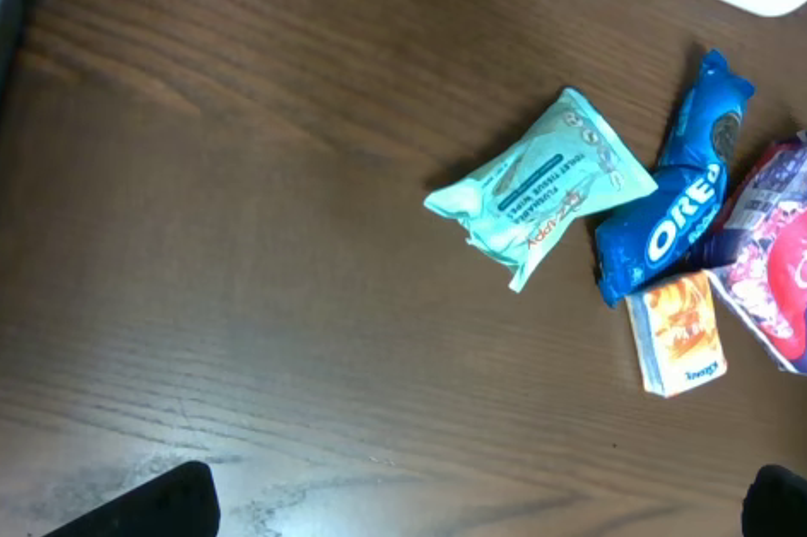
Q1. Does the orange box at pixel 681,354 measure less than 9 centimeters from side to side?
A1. yes

